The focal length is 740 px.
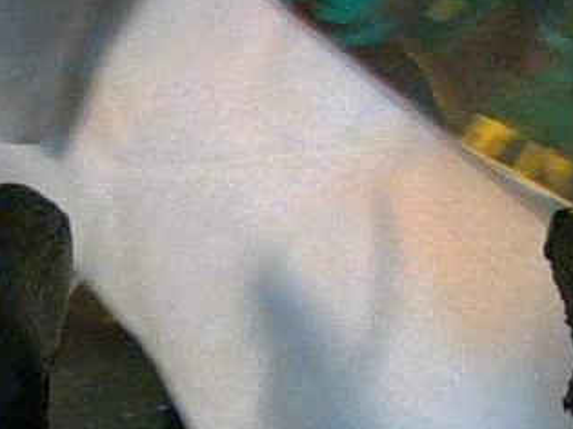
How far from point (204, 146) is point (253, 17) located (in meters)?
0.04

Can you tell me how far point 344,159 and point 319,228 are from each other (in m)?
0.02

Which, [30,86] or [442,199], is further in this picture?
[30,86]

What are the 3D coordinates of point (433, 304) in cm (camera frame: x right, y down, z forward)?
(2.9, 1.8, 15.0)

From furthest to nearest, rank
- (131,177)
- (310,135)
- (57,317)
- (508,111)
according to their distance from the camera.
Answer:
1. (131,177)
2. (310,135)
3. (508,111)
4. (57,317)

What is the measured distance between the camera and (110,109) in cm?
20.9

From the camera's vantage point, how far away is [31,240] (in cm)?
8.7

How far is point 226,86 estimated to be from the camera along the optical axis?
183 millimetres

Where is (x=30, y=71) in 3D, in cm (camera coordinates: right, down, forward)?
(-7.4, -4.1, 20.9)

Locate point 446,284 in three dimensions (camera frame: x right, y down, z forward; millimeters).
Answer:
(31, 14, 149)

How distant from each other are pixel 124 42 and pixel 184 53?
0.075ft

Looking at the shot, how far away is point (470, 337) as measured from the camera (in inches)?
5.71

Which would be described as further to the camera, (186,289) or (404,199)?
(186,289)

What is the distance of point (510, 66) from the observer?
5.51 inches

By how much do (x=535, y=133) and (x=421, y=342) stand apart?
0.155 ft

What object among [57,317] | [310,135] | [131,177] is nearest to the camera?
[57,317]

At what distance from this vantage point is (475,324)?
0.474 feet

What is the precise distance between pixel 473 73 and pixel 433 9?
17 millimetres

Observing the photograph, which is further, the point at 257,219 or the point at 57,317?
the point at 257,219

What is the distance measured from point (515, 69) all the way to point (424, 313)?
5.1 centimetres

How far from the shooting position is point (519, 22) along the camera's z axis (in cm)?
14.0

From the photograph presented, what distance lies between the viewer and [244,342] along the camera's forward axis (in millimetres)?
188

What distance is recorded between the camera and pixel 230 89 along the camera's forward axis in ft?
0.60
